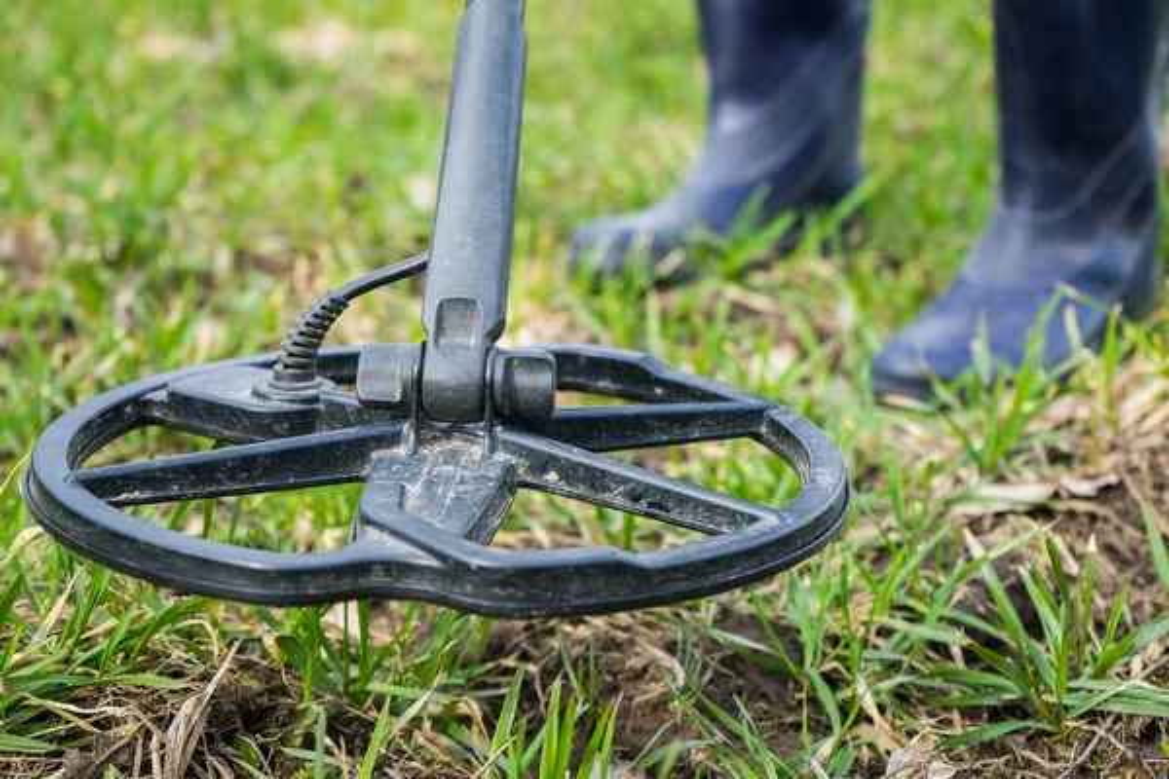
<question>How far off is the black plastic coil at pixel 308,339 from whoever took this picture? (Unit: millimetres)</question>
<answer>759</answer>
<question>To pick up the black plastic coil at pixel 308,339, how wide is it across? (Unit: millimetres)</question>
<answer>13</answer>
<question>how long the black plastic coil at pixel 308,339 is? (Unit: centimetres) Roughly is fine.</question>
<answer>4</answer>
